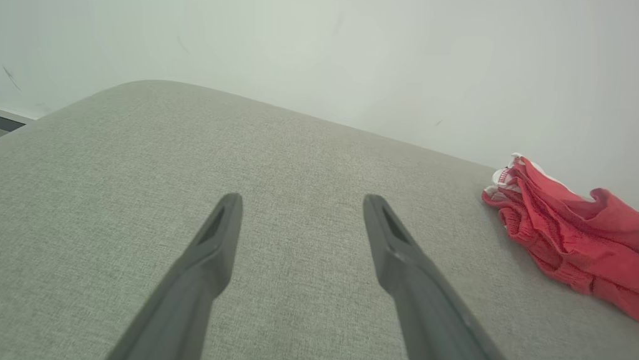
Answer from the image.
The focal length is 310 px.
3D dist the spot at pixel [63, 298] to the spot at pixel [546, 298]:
14 inches
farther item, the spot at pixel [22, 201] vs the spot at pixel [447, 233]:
the spot at pixel [447, 233]
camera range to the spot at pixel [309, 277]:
9 inches
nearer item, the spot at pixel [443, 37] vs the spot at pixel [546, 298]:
the spot at pixel [546, 298]
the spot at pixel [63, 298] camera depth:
7 inches
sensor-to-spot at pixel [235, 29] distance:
23 inches
